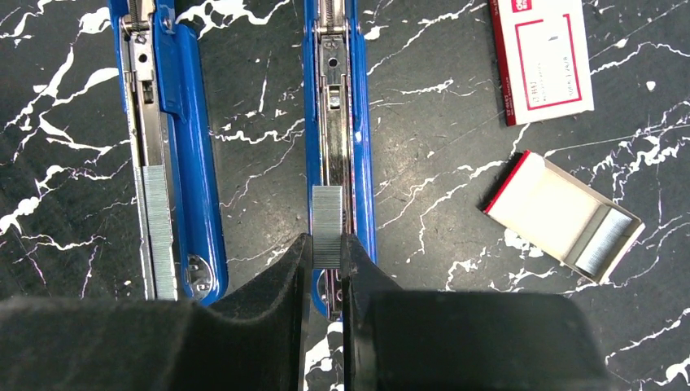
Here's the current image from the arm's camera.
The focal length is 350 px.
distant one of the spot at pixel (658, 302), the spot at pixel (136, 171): The spot at pixel (658, 302).
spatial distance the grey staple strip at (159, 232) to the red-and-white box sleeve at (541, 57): 20 cm.
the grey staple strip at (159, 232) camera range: 17 cm.
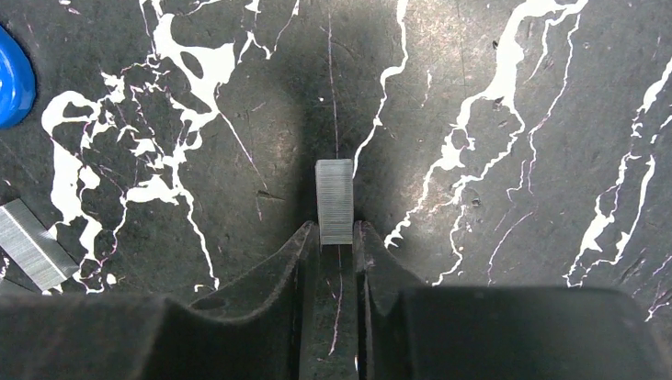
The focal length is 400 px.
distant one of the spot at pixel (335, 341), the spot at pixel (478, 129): The spot at pixel (335, 341).
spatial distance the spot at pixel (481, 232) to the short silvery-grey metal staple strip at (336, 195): 6 cm.
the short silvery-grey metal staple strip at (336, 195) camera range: 15 cm.
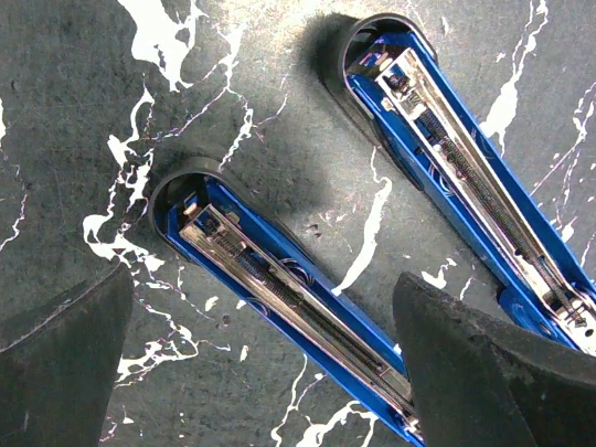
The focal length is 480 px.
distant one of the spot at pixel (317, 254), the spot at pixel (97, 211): The spot at pixel (317, 254).
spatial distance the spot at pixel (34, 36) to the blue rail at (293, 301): 11 cm.
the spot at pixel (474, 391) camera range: 9 cm.
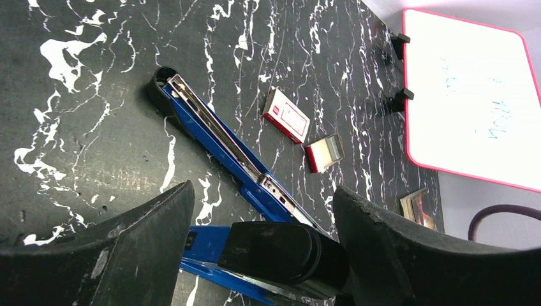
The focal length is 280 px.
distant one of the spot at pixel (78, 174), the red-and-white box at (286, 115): The red-and-white box at (286, 115).
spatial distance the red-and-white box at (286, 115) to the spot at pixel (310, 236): 25 cm.
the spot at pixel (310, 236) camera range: 11 cm.
